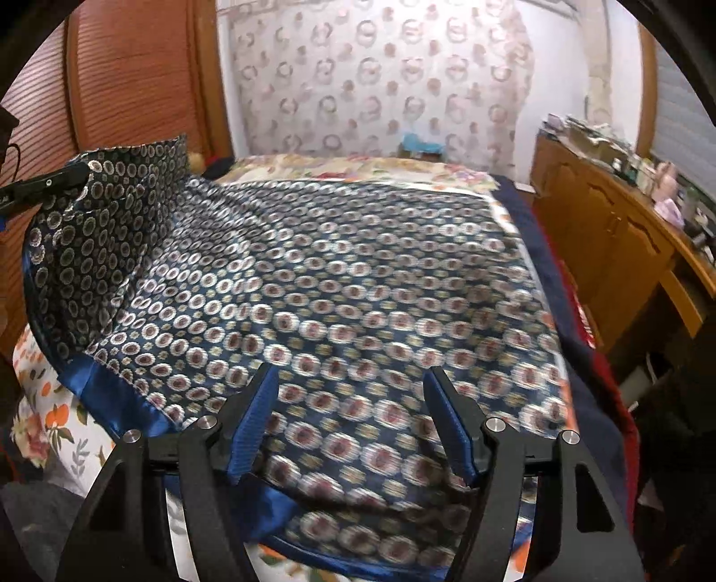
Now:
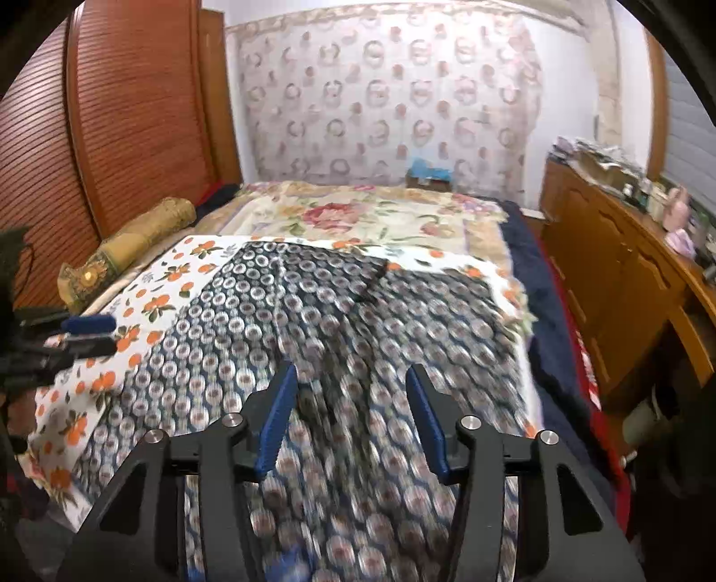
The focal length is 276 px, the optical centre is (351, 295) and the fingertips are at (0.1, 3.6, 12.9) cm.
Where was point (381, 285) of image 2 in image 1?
[392, 199]
